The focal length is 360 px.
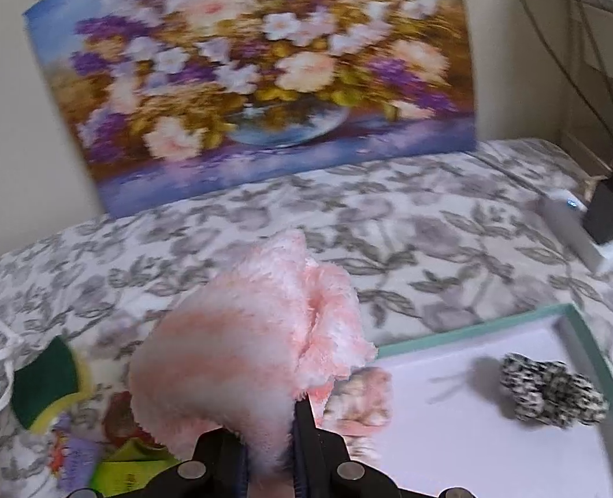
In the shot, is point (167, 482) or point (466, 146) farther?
point (466, 146)

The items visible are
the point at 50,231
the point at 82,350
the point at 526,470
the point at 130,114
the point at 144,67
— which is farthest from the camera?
the point at 50,231

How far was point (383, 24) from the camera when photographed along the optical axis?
1.315 ft

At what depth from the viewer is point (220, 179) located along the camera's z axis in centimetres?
51.2

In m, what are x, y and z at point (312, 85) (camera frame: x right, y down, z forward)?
(0.013, -0.222, 0.447)

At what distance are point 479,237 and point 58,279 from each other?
575 mm

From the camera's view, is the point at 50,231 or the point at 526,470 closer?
the point at 526,470

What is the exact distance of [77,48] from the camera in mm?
369

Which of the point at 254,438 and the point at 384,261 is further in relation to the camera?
the point at 384,261

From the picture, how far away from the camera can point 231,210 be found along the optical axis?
473 millimetres

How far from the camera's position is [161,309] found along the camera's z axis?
36.1 centimetres

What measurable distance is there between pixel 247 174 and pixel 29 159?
40.6 centimetres

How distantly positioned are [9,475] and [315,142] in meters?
0.571

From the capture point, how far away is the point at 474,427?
22.1 centimetres

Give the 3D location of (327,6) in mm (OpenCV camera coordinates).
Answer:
(37, -319, 385)

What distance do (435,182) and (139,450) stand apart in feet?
1.485

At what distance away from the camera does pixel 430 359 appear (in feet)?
0.883

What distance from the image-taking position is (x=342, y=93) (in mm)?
455

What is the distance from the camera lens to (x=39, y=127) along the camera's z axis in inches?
17.95

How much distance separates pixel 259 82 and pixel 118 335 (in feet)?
1.190

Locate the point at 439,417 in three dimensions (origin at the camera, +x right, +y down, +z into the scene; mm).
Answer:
(104, 122, 232)

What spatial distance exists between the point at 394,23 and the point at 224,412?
49.0 cm

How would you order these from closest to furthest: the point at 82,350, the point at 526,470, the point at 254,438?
the point at 254,438 < the point at 526,470 < the point at 82,350
